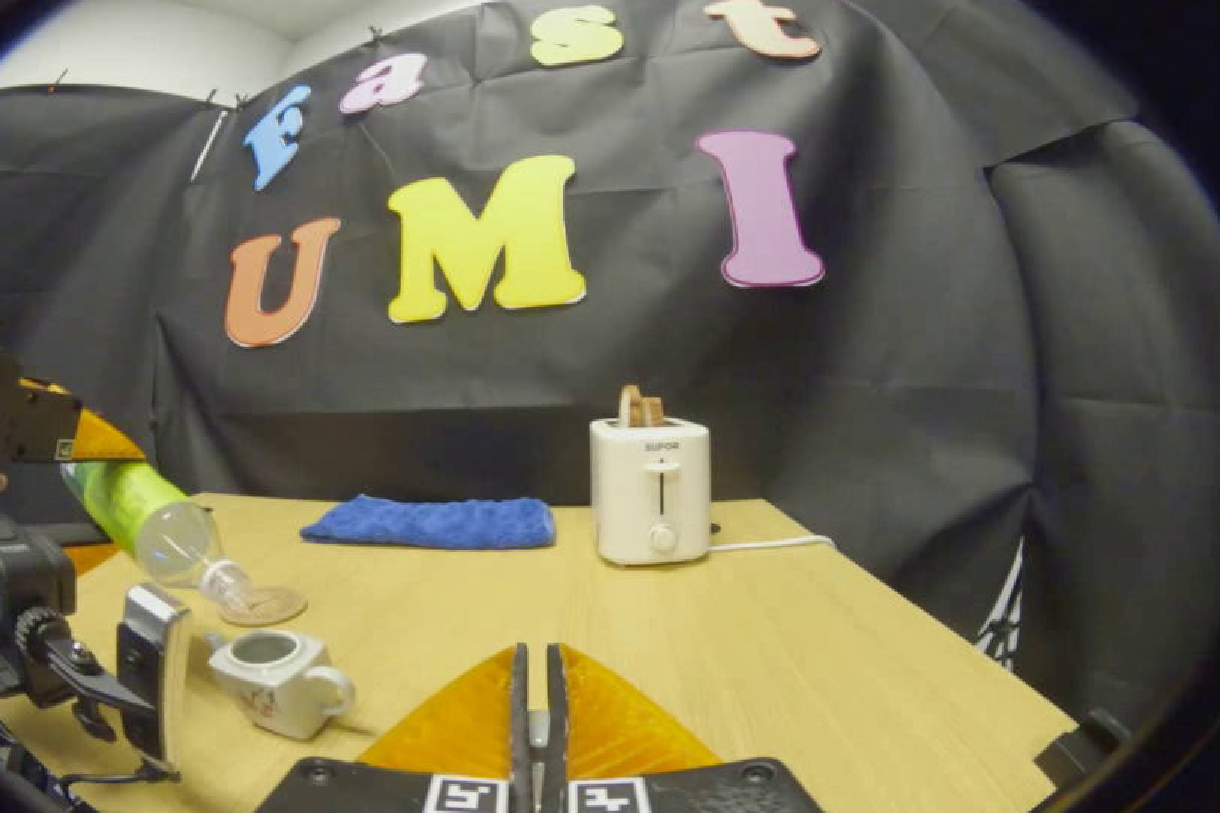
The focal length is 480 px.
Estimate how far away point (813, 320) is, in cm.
60.8
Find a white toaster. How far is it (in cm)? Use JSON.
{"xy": [648, 490], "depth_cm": 49.1}
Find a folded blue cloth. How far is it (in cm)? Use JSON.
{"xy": [433, 522], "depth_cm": 64.9}
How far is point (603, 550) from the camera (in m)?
0.53
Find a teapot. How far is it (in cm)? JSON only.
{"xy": [280, 675], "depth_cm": 19.3}
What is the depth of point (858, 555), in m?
0.61
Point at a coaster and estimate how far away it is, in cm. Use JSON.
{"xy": [262, 606], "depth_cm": 38.0}
